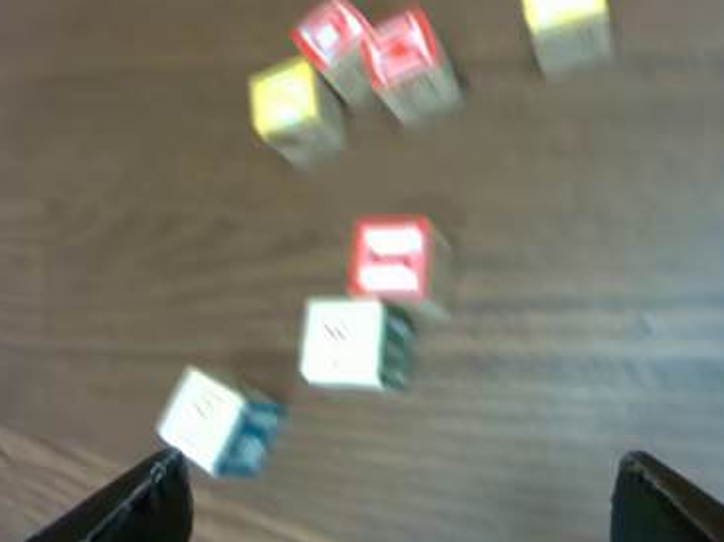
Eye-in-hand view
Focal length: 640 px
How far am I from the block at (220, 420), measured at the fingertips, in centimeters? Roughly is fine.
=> 17 cm
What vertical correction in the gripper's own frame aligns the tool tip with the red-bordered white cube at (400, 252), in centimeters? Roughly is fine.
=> Down: 3 cm
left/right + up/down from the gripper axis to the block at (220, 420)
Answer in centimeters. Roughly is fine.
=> Left: 7 cm; down: 9 cm
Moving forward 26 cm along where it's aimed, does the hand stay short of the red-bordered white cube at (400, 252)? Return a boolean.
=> False
